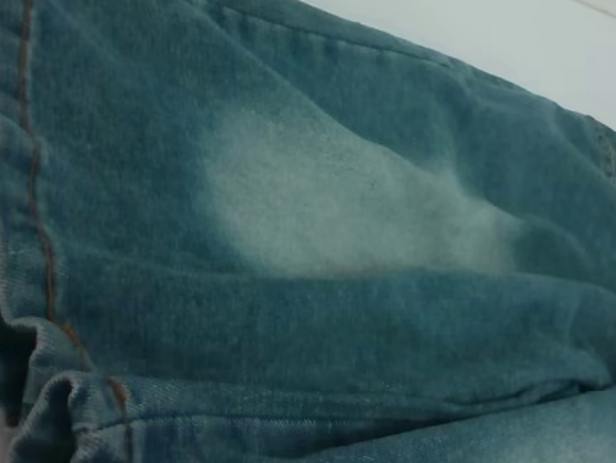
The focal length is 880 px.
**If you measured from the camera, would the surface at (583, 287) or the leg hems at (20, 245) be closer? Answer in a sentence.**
It looks like the leg hems at (20, 245) is nearer.

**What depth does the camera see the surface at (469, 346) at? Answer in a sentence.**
I'd say 33.3 centimeters.

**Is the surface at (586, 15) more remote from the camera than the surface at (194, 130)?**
Yes

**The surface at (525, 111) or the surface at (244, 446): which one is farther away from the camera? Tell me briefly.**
Looks like the surface at (525, 111).

